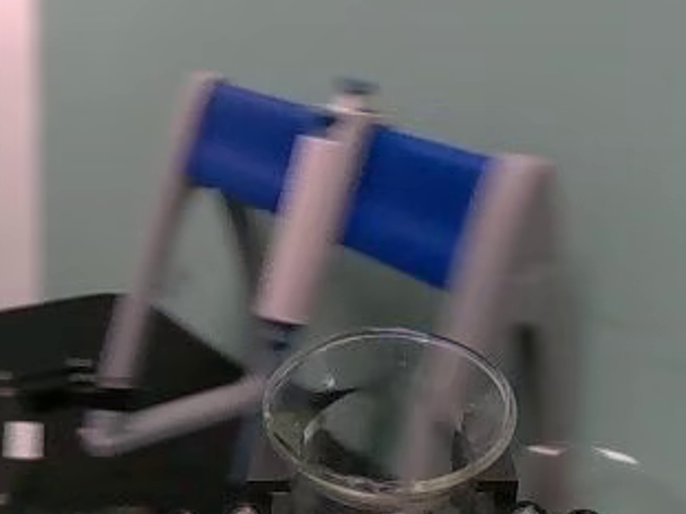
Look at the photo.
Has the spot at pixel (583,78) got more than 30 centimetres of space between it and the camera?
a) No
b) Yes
b)
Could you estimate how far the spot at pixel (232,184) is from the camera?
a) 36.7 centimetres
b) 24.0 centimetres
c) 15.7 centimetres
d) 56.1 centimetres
d)
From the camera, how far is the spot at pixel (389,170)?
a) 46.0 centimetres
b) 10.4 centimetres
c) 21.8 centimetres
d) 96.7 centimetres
a)
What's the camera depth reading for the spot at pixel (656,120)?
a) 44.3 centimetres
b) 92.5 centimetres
a)
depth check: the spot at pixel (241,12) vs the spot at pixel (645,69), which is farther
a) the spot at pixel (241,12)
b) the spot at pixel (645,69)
a)
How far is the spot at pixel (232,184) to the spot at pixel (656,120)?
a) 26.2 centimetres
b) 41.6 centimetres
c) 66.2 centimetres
a)
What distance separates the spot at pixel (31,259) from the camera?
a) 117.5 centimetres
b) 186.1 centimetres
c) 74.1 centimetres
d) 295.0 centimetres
a)
